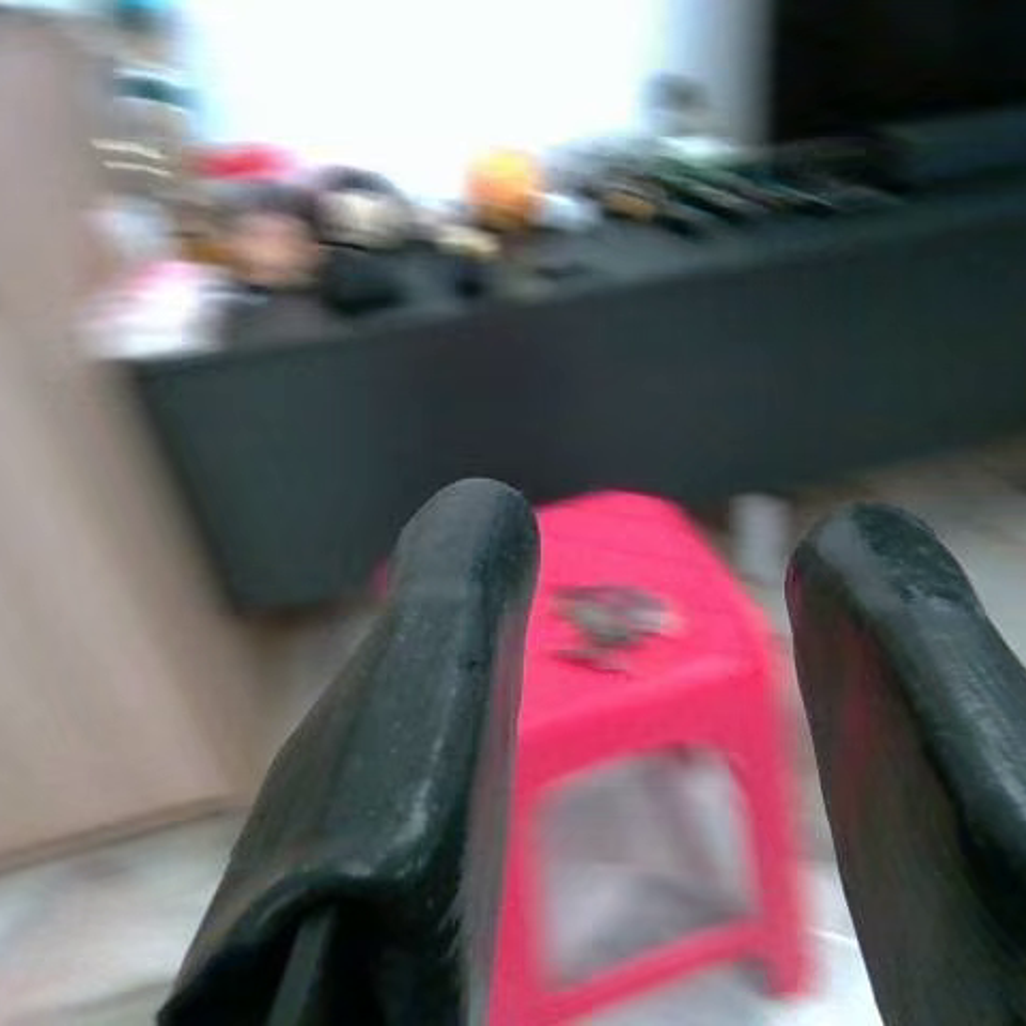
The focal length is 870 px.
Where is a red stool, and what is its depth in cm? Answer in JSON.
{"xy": [693, 685], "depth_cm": 63.6}
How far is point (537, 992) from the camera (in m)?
0.740
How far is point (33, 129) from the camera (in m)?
0.849
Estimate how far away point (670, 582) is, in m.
0.725
